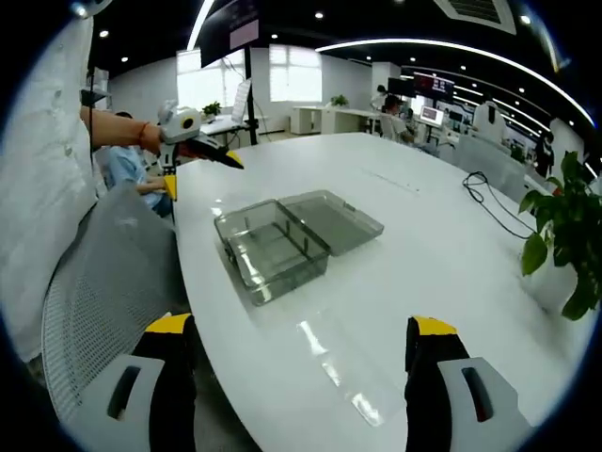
Question: Based on this photo, what's the distance between the point at (261,104) and the point at (436,214), in inches? Answer in a sentence.
Answer: The distance is about 202.3 inches.

Question: Based on this photo, what's the distance between the point at (327,380) and the point at (372,251), in inches? Answer in a sentence.
Answer: The distance is about 8.3 inches.

Question: Based on this photo, what's the distance between the point at (457,169) and the point at (229,279), in inches? Answer in a sentence.
Answer: The distance is about 42.5 inches.

Question: Depth estimate for the point at (229,279), please. In inches, please. Answer in a sentence.
Answer: The depth is 10.4 inches.

Question: Need to know the nearer one: the point at (457,169) or the point at (327,380). Tell me briefly.
Answer: The point at (327,380), by the look of it.

Question: What distance is the point at (380,357) from the camera at, in inches? Answer in a sentence.
Answer: The depth is 6.8 inches.

